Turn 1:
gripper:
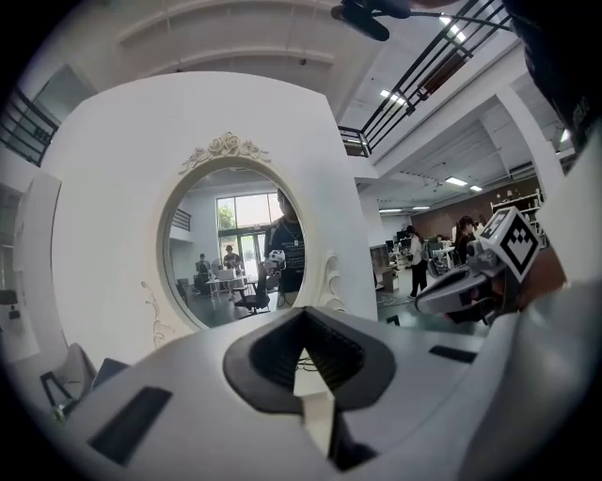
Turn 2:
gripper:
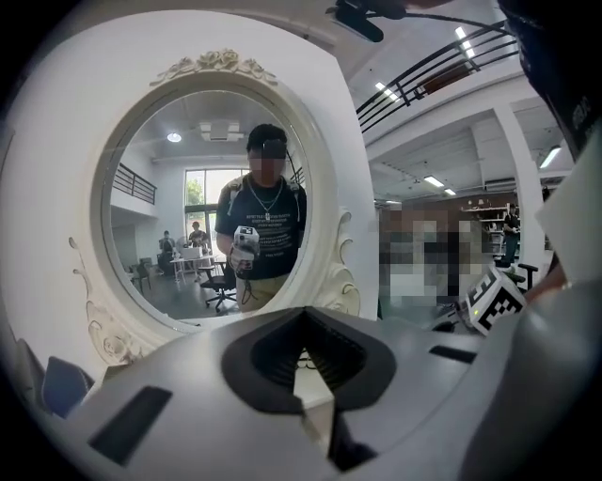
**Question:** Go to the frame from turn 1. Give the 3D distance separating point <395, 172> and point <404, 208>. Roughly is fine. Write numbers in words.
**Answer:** Two hundred twenty-three centimetres

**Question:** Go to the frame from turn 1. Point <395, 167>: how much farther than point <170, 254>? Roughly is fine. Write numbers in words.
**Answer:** One hundred eighty-seven centimetres

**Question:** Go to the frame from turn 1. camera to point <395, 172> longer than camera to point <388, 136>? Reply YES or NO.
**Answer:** YES

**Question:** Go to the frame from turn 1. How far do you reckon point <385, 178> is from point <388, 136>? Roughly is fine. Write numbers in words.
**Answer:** Eighty-seven centimetres

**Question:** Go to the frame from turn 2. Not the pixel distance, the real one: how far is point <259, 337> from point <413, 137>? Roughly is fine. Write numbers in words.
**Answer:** Two hundred eighty-nine centimetres

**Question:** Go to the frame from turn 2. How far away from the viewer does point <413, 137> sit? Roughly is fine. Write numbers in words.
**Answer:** One hundred sixty centimetres

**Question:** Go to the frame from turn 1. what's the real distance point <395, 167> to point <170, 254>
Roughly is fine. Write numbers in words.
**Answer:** Three hundred nineteen centimetres

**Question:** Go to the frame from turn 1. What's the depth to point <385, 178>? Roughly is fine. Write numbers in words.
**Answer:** Two hundred sixty-three centimetres

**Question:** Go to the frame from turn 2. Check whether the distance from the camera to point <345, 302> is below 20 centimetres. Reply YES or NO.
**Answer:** NO

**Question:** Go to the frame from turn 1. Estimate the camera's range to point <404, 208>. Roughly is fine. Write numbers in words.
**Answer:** Four hundred four centimetres

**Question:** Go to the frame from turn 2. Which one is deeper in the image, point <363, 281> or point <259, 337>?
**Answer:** Point <363, 281>

